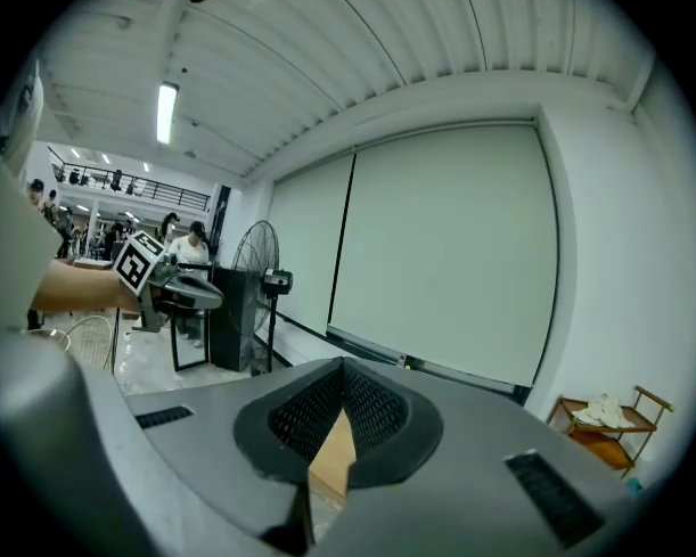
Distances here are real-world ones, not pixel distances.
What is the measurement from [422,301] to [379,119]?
5.467 feet

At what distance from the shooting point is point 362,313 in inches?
57.79

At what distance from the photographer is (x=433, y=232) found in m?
1.156

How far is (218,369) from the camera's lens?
1401 mm

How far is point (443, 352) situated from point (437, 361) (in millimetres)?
80

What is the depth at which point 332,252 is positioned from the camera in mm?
1717

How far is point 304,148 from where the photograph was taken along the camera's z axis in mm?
1826

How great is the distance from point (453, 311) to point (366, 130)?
1774mm

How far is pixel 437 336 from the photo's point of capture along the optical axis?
3.595ft

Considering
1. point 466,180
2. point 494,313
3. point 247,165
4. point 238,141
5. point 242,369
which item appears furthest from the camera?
point 247,165

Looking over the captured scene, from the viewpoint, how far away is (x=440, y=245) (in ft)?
3.697

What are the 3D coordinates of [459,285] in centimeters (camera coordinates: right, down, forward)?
(74.9, 4.8, 103.7)

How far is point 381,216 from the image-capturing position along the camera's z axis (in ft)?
4.653

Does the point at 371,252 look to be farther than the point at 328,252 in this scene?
No

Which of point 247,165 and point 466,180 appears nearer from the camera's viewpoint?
point 466,180

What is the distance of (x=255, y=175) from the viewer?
2.676 m

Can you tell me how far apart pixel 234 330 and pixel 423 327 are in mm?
1678

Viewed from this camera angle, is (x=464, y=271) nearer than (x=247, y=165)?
Yes

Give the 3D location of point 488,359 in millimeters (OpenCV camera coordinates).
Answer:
(914, 531, 881)

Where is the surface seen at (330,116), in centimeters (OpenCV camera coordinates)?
(-19.1, -183.5, 150.6)

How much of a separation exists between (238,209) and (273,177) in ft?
4.389

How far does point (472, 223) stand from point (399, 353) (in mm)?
1092

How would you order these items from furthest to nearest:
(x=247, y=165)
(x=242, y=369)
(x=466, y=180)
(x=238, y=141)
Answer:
(x=247, y=165), (x=238, y=141), (x=242, y=369), (x=466, y=180)
